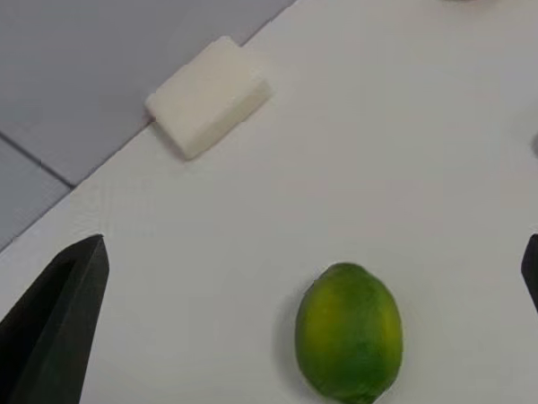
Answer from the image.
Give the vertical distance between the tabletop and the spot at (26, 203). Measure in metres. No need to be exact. 0.02 metres
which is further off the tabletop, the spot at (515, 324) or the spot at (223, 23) the spot at (223, 23)
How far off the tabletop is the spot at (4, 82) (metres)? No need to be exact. 0.12 metres
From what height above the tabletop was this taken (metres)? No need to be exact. 0.39 metres
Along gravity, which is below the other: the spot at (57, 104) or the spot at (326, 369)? the spot at (326, 369)
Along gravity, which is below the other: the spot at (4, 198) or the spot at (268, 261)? the spot at (268, 261)
